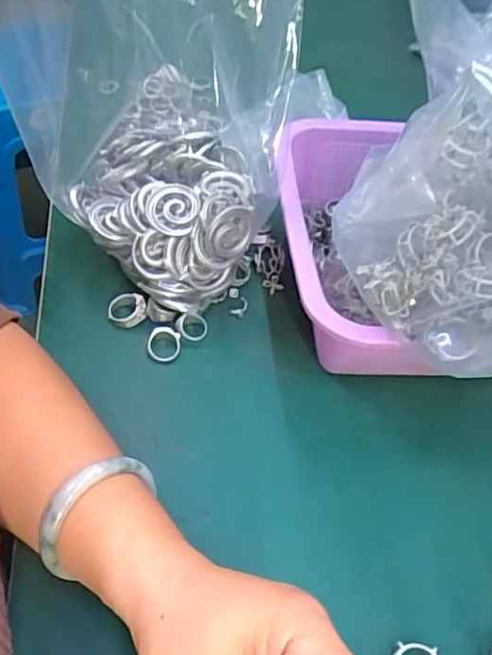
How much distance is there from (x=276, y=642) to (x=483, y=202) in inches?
10.07

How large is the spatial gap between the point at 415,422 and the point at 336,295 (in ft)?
0.348

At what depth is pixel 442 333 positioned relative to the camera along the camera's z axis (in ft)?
1.091

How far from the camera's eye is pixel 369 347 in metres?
0.334

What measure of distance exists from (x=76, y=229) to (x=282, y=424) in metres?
0.213

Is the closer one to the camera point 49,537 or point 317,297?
point 49,537

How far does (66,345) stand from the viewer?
399 millimetres

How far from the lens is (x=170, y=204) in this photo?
0.398m

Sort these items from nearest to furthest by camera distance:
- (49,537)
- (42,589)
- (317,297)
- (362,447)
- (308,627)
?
(308,627) < (49,537) < (42,589) < (317,297) < (362,447)

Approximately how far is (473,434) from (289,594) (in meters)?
0.232

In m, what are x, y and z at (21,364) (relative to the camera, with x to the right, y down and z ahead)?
(-0.125, 0.021, 0.300)

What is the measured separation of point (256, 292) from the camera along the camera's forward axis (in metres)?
0.452

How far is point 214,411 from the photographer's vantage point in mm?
385

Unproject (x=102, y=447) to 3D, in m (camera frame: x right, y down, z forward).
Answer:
(-0.076, 0.064, 0.286)

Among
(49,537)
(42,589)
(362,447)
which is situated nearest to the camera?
(49,537)

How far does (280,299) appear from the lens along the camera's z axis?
457 millimetres

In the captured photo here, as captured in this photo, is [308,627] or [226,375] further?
[226,375]

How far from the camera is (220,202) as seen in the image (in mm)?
401

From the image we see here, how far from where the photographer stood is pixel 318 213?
48.5cm

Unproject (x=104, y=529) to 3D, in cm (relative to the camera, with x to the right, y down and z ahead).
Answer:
(-6.4, 9.2, 24.1)

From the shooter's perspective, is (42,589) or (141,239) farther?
(141,239)

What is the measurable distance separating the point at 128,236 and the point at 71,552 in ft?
0.751

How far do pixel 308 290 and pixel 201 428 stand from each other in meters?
0.116
